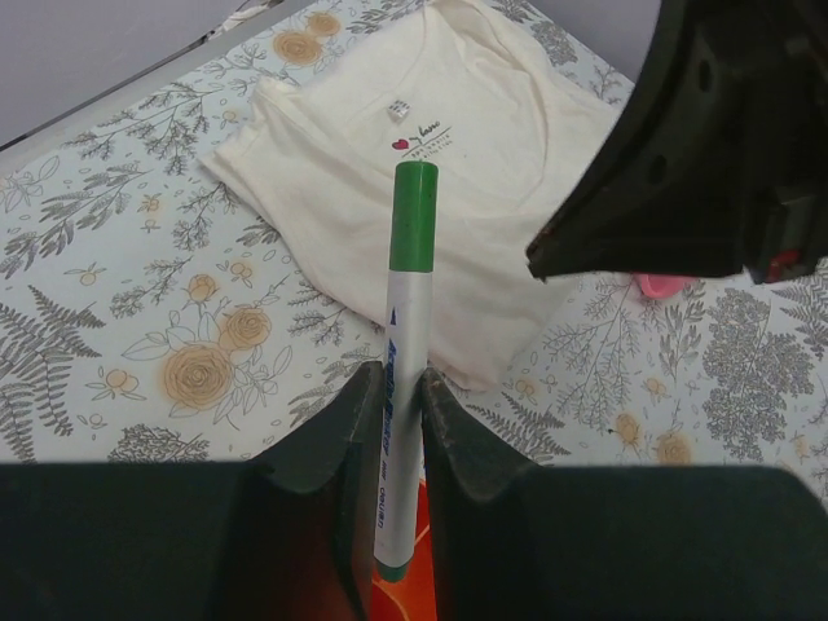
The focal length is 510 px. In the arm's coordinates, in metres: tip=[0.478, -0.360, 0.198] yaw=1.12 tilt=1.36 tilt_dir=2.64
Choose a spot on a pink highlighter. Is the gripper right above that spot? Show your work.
Pink highlighter: at (656, 287)
Spot straight below the gripper: (399, 376)
Gap right in the picture ≈ 0.242 m
Gap up in the picture ≈ 0.149 m
Picture right, in the arm's axes = (cos(yaw), sin(yaw)) = (cos(1.12), sin(1.12)) = (0.436, 0.900)
Picture up, in the arm's axes = (-sin(yaw), cos(yaw)) = (-0.900, 0.436)
Move = gap right × picture right + gap up × picture up = 0.242 × (0.436, 0.900) + 0.149 × (-0.900, 0.436) = (-0.029, 0.283) m
Target = tip + move = (0.478, -0.360) + (-0.029, 0.283) = (0.449, -0.077) m
Length of the move = √((-0.029)² + 0.283²) = 0.284 m
Lined up (within 0.02 m)? 0.284 ≥ 0.02, so no
